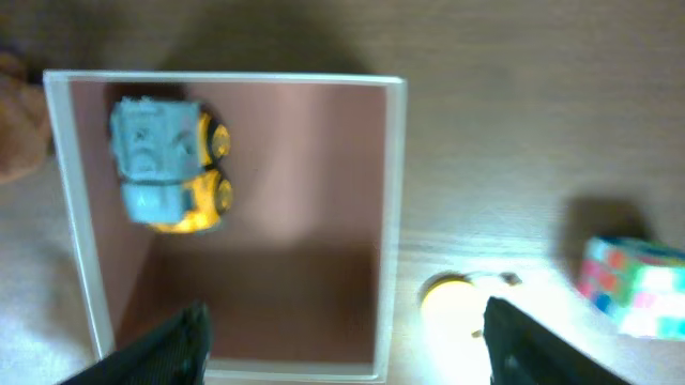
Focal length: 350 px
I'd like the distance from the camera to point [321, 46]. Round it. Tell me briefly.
Somewhere near 10 inches.
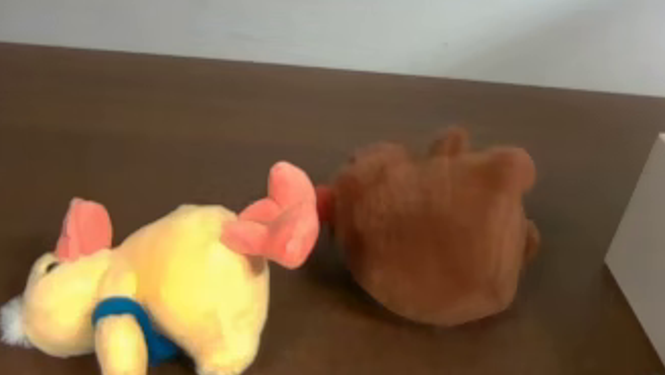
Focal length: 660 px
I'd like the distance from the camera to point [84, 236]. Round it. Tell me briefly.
Somewhere near 12 inches.
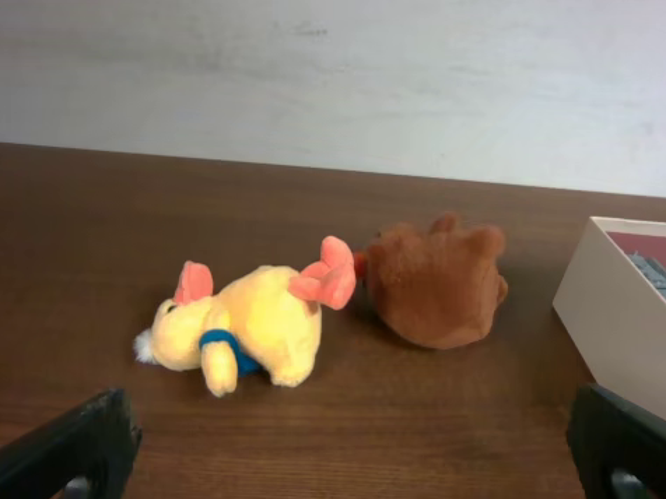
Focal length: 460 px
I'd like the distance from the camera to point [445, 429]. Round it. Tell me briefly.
Somewhere near 11 inches.
